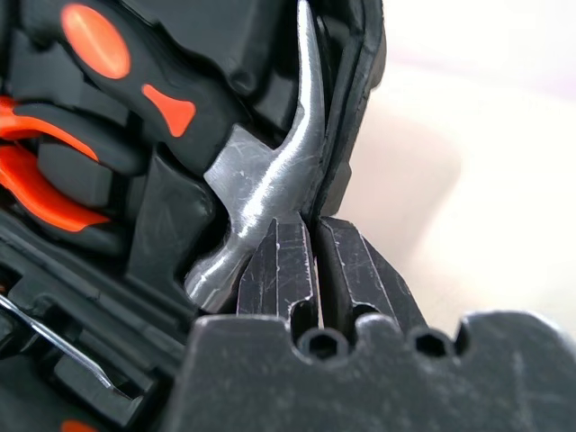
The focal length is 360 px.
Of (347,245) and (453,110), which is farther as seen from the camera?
(453,110)

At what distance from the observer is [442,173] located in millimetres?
195

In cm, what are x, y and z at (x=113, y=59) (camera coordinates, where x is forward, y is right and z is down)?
(8.2, -4.0, -3.5)

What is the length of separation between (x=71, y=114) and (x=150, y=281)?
0.164ft

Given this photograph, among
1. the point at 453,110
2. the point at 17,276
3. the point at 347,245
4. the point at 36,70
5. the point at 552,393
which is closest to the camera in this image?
the point at 552,393

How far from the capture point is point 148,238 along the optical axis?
0.329 feet

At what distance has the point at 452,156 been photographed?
19.9cm

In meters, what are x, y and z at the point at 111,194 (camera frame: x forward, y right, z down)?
(0.100, -0.049, -0.005)

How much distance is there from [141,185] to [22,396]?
72mm

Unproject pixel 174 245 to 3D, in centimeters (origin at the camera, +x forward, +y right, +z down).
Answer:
(9.8, -3.1, 0.9)

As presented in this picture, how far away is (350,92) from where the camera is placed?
0.264ft

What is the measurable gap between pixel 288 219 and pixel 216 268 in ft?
0.092

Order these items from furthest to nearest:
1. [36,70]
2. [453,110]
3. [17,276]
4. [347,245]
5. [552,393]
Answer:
1. [453,110]
2. [17,276]
3. [36,70]
4. [347,245]
5. [552,393]

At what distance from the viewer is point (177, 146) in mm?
89

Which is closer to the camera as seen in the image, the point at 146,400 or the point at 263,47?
the point at 263,47

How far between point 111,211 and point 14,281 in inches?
2.22

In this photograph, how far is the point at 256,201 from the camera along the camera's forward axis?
9.1cm

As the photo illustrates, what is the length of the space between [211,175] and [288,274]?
41 millimetres

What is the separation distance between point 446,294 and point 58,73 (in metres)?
0.168

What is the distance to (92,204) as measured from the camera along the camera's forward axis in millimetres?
102

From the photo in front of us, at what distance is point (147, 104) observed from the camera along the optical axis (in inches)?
3.35

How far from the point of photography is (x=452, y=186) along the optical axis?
191 millimetres

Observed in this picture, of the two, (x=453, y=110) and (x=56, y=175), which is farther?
(x=453, y=110)
